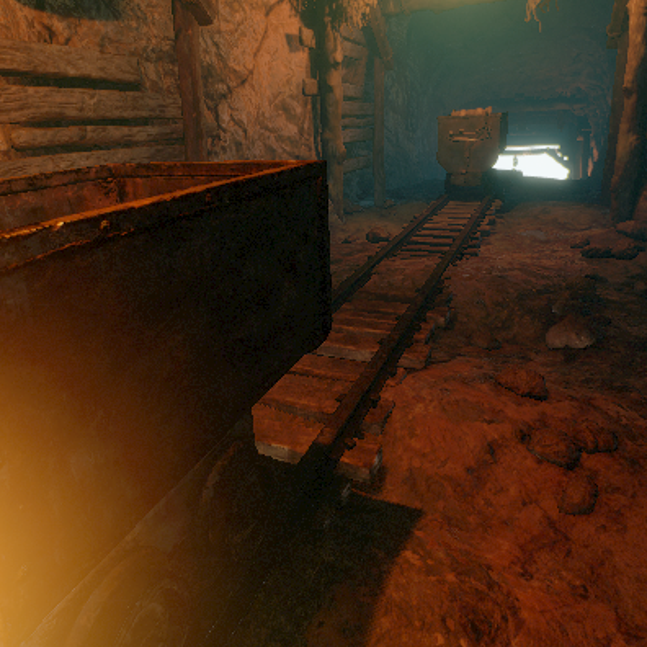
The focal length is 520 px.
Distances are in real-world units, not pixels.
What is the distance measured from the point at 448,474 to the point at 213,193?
1985 millimetres

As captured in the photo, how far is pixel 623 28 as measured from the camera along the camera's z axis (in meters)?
8.24

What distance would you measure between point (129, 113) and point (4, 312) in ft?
14.0

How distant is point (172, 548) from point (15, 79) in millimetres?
3563

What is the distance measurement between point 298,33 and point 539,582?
25.3ft

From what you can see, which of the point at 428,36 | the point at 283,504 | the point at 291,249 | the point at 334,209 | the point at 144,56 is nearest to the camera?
the point at 291,249

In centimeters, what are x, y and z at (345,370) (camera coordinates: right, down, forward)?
(13, 28, 346)

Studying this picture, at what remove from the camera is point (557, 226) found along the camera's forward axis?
819 cm

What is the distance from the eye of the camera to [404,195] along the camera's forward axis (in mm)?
12227

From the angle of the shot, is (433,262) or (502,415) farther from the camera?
(433,262)

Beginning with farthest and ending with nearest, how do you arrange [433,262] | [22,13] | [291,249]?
1. [433,262]
2. [22,13]
3. [291,249]

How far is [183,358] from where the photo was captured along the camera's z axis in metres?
1.23

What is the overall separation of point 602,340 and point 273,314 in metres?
3.33

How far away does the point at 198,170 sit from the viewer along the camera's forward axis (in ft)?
6.59

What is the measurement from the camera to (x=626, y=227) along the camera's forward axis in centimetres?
673

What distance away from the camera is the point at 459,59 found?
1552 centimetres

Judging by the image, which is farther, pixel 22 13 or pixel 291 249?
pixel 22 13

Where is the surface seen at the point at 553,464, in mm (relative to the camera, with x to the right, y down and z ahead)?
(1125, 679, 2732)

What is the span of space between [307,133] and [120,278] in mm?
7606

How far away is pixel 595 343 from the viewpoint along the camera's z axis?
4066 mm

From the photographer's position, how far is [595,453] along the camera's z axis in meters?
2.80

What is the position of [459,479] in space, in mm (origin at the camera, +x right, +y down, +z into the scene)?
(653, 739, 2668)

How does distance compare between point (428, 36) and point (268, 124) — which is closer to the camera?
point (268, 124)
